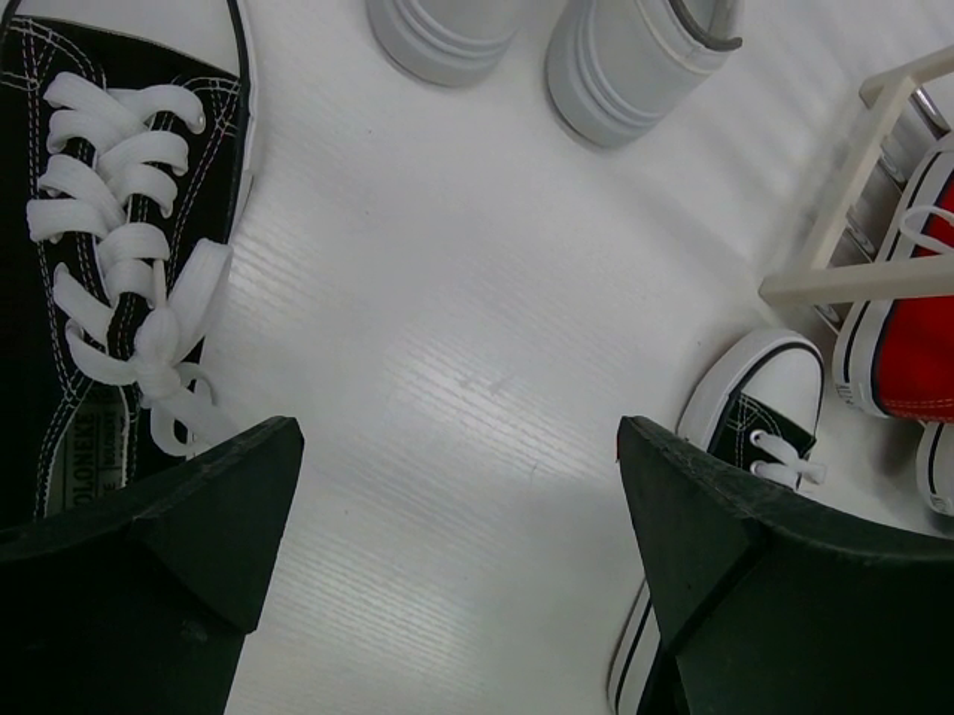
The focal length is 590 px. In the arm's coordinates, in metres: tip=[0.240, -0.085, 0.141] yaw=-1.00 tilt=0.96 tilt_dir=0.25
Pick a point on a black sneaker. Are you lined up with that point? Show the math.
Black sneaker: at (127, 97)
Spot straight below the gripper: (350, 400)
Offset right in the image ≈ -0.084 m
Offset up in the image ≈ 0.105 m
Image right, in the arm's axes = (cos(yaw), sin(yaw)) = (cos(-1.00), sin(-1.00)) = (0.540, -0.841)
Image up, in the arm's axes = (-sin(yaw), cos(yaw)) = (0.841, 0.540)
Move = offset right · image right + offset up · image up = -0.084 · (0.540, -0.841) + 0.105 · (0.841, 0.540) = (0.043, 0.127) m
Goal = tip + move = (0.240, -0.085) + (0.043, 0.127) = (0.283, 0.042) m
Distance to move = √(0.043² + 0.127²) = 0.134 m
Lined up (within 0.02 m)? 0.134 ≥ 0.02, so no
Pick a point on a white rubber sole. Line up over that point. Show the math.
White rubber sole: at (734, 368)
Spot straight below the gripper: (350, 400)
Offset right in the image ≈ 0.216 m
Offset up in the image ≈ 0.013 m
Image right, in the arm's axes = (cos(yaw), sin(yaw)) = (cos(-1.00), sin(-1.00)) = (0.540, -0.841)
Image up, in the arm's axes = (-sin(yaw), cos(yaw)) = (0.841, 0.540)
Move = offset right · image right + offset up · image up = 0.216 · (0.540, -0.841) + 0.013 · (0.841, 0.540) = (0.128, -0.175) m
Goal = tip + move = (0.240, -0.085) + (0.128, -0.175) = (0.368, -0.260) m
Distance to move = √(0.128² + (-0.175)²) = 0.217 m
Lined up already (within 0.02 m)? 0.217 ≥ 0.02, so no
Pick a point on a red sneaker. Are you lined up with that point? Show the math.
Red sneaker: at (892, 368)
Spot straight below the gripper: (350, 400)
Offset right in the image ≈ 0.294 m
Offset up in the image ≈ 0.012 m
Image right, in the arm's axes = (cos(yaw), sin(yaw)) = (cos(-1.00), sin(-1.00)) = (0.540, -0.841)
Image up, in the arm's axes = (-sin(yaw), cos(yaw)) = (0.841, 0.540)
Move = offset right · image right + offset up · image up = 0.294 · (0.540, -0.841) + 0.012 · (0.841, 0.540) = (0.169, -0.241) m
Goal = tip + move = (0.240, -0.085) + (0.169, -0.241) = (0.409, -0.326) m
Distance to move = √(0.169² + (-0.241)²) = 0.294 m
Lined up (within 0.02 m)? 0.294 ≥ 0.02, so no
